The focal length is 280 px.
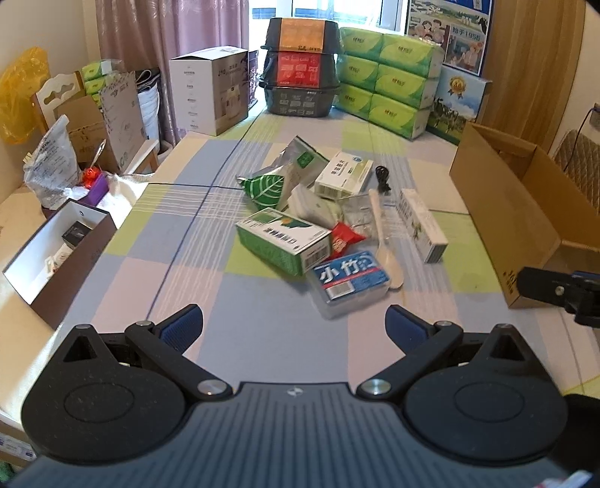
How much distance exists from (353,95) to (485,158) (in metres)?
0.42

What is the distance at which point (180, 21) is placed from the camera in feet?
3.67

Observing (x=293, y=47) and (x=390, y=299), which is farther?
(x=293, y=47)

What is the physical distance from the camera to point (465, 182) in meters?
0.46

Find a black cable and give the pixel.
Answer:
[383,179]

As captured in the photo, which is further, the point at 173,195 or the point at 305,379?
the point at 173,195

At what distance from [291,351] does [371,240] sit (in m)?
0.20

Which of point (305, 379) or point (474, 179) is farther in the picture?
point (474, 179)

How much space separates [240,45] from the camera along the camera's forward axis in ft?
4.15

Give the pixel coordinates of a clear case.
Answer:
(351, 280)

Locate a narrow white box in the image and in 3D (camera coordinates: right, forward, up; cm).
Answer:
(424, 223), at (18.0, 36.0, 2.1)

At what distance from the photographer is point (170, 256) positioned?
0.35m

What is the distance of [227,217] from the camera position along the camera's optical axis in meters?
0.41

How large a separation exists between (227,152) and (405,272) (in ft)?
1.33

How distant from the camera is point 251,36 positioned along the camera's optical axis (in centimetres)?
124.6

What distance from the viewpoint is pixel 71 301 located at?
21.29 inches

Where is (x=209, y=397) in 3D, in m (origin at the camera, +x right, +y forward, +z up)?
(-0.020, 0.056, -0.037)

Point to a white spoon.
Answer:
(390, 267)

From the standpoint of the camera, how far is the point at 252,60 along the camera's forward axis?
1.979 feet

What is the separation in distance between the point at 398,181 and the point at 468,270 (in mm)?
220

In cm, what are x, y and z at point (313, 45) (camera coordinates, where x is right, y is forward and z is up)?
(4.4, 54.0, 45.2)

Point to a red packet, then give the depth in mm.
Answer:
(345, 238), 338 mm

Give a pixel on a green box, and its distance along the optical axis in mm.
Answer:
(283, 240), 303 mm
